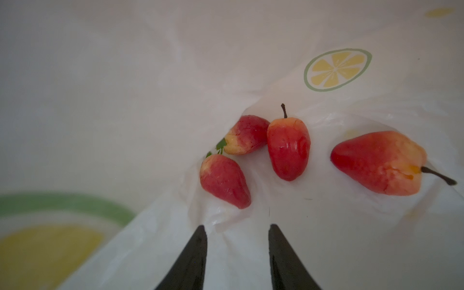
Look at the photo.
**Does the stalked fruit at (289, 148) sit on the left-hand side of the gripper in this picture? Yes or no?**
no

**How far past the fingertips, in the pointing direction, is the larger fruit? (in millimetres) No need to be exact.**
about 60 mm

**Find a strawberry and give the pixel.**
(223, 180)

